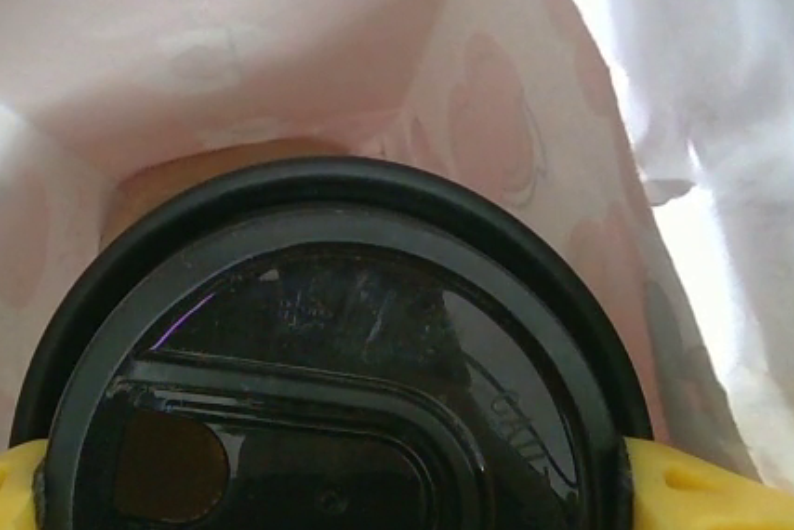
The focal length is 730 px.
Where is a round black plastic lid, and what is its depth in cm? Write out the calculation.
Pixel: (341, 417)
Opposite edges: (19, 412), (642, 410)
Span in the image = √((642 − 19)² + (412 − 410)²) = 623 px
Physical span ≈ 8.1 cm
Distance from the camera = focal length × physical span / span in the image = 730 × 8.1 / 623 = 9.5 cm
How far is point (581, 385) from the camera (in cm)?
8.9
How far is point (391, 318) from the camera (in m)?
0.091
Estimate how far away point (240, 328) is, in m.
0.090
